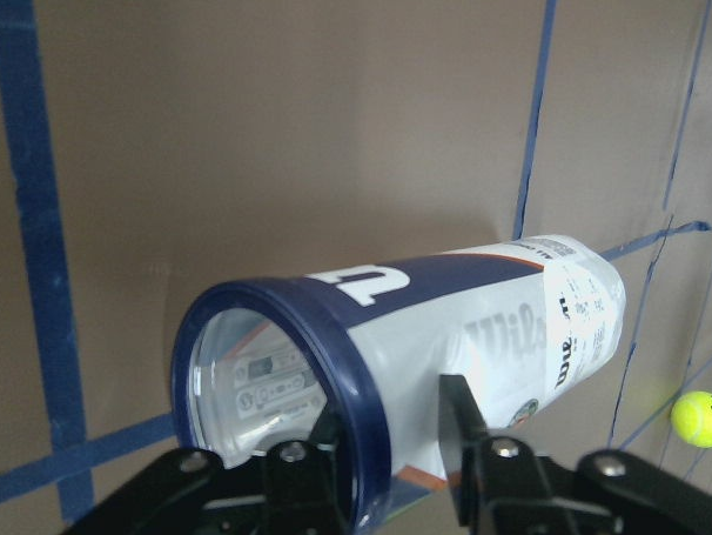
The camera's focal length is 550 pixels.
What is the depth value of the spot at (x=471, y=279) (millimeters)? 188 millimeters
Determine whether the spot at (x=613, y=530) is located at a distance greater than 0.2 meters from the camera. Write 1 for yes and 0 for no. 0
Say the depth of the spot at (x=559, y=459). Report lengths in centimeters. 46.5 centimeters
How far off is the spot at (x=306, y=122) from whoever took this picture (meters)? 0.193 meters
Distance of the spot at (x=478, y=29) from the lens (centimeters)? 24.3 centimeters
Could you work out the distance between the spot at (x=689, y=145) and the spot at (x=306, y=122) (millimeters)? 422 millimeters
